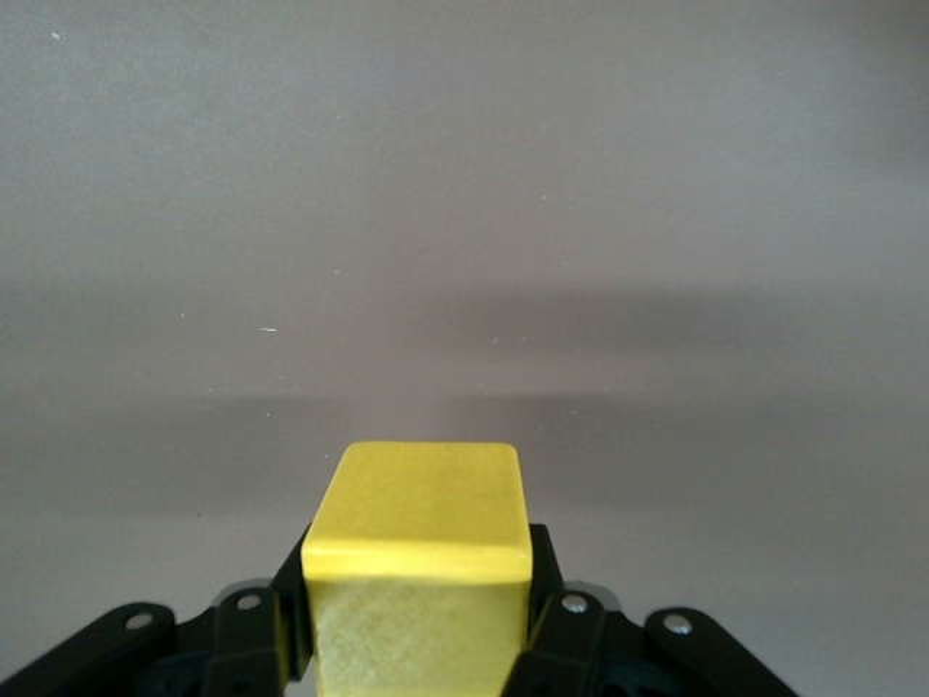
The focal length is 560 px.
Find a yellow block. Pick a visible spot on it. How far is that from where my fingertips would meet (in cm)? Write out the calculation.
Where the fingertips would meet: pixel (431, 555), depth ≈ 16.4 cm
Yellow block: pixel (417, 548), depth ≈ 11.8 cm
Ahead = object depth - fingertip depth = 11.8 - 16.4 = -4.6 cm
Right of the fingertips ≈ 0.0 cm
Down from the fingertips ≈ -1.8 cm
Total distance = sqrt(ahead^2 + right^2 + down^2) = sqrt((-4.6)^2 + 0.0^2 + (-1.8)^2) = 4.9 cm
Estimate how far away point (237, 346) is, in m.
0.27
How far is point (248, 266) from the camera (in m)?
0.26
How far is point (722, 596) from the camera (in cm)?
32.2
